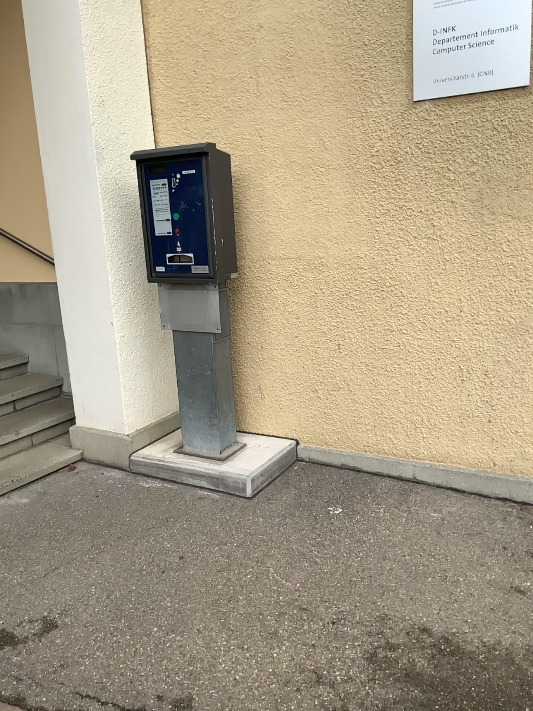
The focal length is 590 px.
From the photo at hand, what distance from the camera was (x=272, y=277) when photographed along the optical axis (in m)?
3.34

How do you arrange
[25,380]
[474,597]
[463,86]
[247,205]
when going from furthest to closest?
1. [25,380]
2. [247,205]
3. [463,86]
4. [474,597]

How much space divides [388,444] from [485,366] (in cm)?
69

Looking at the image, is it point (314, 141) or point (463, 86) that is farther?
point (314, 141)

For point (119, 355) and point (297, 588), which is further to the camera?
point (119, 355)

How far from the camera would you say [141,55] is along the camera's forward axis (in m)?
3.34

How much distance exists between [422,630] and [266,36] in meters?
2.83

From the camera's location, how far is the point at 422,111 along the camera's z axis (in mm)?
2762

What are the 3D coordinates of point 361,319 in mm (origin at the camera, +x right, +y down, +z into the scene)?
(509, -150, 3139)

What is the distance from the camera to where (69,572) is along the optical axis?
2506mm

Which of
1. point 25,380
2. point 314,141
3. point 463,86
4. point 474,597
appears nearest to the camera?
point 474,597

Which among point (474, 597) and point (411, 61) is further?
point (411, 61)

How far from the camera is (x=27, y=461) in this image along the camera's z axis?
349 centimetres

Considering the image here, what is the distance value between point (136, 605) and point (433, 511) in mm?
1465

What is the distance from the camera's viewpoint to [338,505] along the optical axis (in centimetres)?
298

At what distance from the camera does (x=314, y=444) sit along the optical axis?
11.3ft

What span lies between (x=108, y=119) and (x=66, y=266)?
85 centimetres

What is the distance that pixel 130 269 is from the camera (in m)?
3.34

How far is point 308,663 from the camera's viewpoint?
1960 mm

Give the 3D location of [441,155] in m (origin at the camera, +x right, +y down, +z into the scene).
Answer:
(0.83, -0.90, 2.77)

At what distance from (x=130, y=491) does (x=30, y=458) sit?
0.76 m

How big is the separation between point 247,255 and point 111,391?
1105 mm

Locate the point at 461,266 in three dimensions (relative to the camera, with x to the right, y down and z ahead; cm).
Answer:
(94, -39, 284)
